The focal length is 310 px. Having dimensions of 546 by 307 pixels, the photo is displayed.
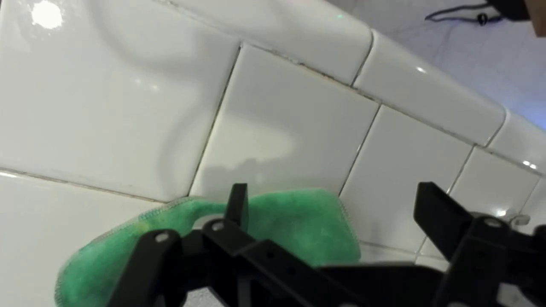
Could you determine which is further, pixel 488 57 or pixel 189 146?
pixel 488 57

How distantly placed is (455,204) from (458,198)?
184 mm

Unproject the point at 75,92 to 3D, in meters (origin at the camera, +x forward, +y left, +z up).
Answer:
(0.170, 0.109, 0.035)

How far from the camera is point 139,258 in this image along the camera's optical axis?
97 millimetres

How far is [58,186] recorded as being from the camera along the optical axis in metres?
0.182

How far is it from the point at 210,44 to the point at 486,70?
1.527 m

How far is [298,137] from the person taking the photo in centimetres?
21.9

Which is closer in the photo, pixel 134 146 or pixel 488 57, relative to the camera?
pixel 134 146

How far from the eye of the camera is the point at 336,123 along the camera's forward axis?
224 millimetres

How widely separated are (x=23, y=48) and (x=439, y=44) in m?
1.391

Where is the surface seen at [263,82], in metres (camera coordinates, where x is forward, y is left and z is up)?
(0.199, 0.008, 0.046)

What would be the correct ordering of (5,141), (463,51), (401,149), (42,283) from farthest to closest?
(463,51) > (401,149) > (42,283) > (5,141)

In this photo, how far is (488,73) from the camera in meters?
1.353

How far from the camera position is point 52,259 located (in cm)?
19.4

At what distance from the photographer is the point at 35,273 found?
193 millimetres

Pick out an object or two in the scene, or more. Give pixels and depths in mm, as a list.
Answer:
- rag (305, 226): 223 mm
- counter tiles (290, 98): 208 mm

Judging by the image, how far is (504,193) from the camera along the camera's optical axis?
30.6cm

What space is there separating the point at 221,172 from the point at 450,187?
0.207 m
